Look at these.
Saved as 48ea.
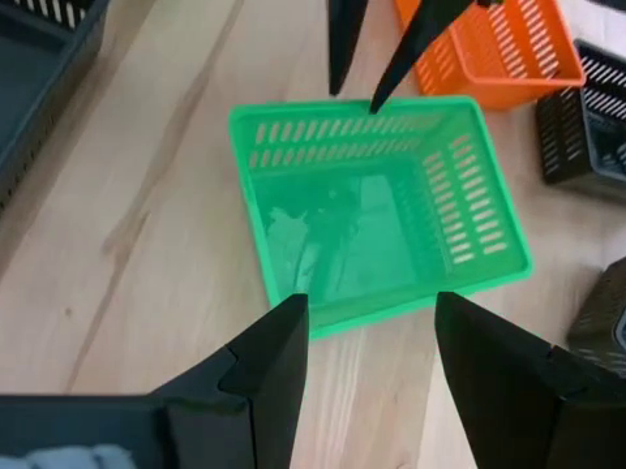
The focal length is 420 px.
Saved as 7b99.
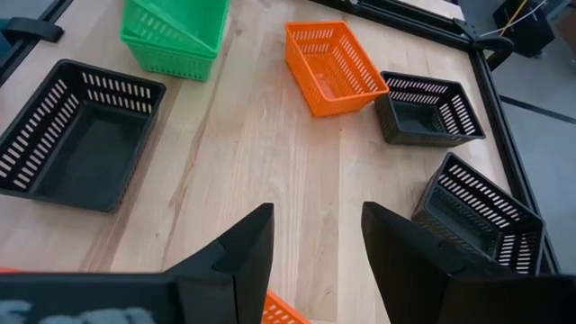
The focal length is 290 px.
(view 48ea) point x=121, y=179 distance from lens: 22.8 cm.
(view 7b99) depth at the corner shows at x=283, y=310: 25.8 cm.
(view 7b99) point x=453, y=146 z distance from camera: 45.9 cm.
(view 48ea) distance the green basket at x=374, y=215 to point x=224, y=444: 23.1 cm.
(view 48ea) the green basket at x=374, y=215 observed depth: 27.1 cm.
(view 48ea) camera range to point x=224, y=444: 4.8 cm.
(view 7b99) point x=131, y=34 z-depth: 33.5 cm.
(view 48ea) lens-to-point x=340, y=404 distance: 23.2 cm.
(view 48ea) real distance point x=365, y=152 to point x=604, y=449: 23.1 cm.
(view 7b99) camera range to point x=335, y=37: 47.6 cm.
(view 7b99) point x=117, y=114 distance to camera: 35.2 cm.
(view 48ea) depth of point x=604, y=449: 4.8 cm.
